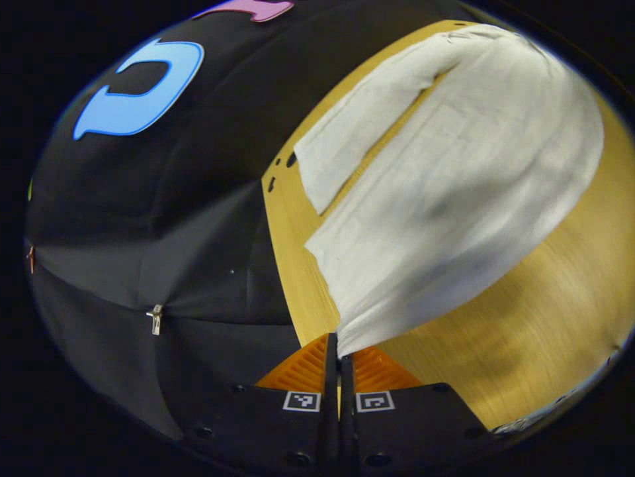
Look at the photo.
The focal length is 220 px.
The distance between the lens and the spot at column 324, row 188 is 0.312 m.
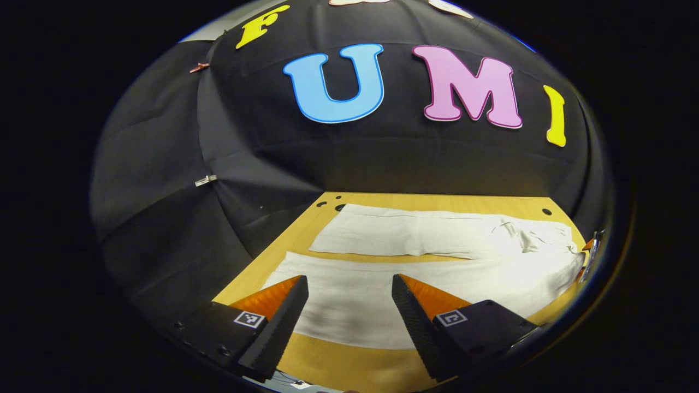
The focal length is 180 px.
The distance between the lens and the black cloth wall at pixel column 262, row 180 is 0.712 m.
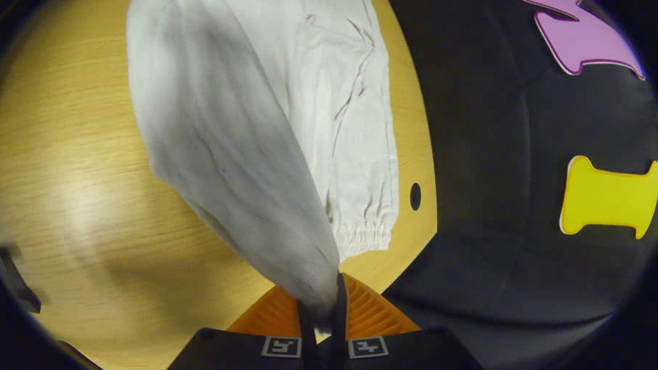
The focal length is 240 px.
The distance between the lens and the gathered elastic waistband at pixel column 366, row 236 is 0.267 m.
